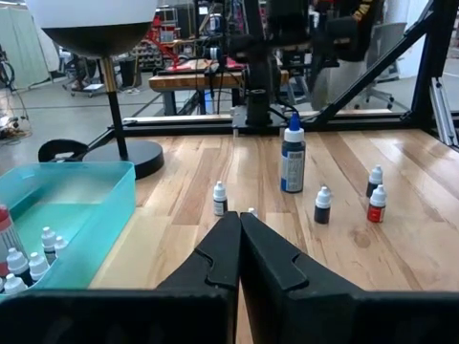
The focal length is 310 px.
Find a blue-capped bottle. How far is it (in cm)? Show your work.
Position in the image: (294, 143)
Edges: (291, 192), (295, 113)
Size in pixels = √((295 − 291)² + (192 − 113)²) = 79 px
True size ≈ 11.9 cm
Distance = focal length × true size ÷ size in pixels = 310 × 11.9 ÷ 79 = 46.7 cm
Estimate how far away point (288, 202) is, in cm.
45.1
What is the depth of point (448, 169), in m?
0.516
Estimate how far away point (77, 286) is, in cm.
30.5
